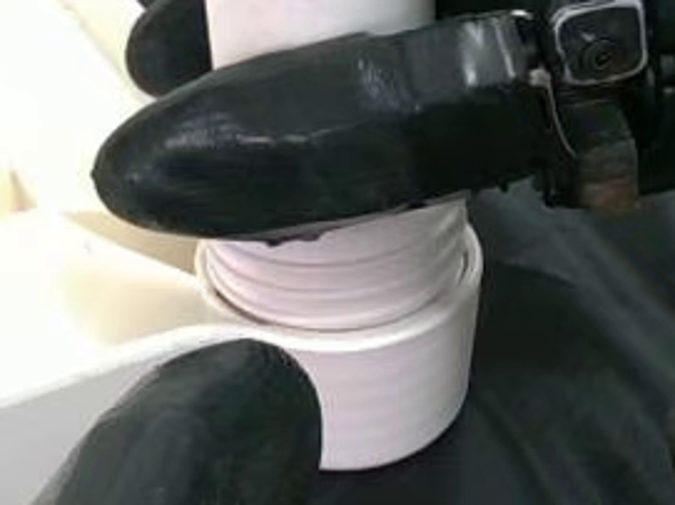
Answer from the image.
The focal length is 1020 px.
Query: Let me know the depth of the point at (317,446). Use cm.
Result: 11.1 centimeters
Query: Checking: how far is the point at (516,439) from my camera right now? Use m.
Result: 0.192 meters
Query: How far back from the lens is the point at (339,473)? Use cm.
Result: 18.6 centimeters
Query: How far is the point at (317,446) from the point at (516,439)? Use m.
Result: 0.089 meters
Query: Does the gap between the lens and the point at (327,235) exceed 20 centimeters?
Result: no
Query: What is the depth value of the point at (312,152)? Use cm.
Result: 13.0 centimeters
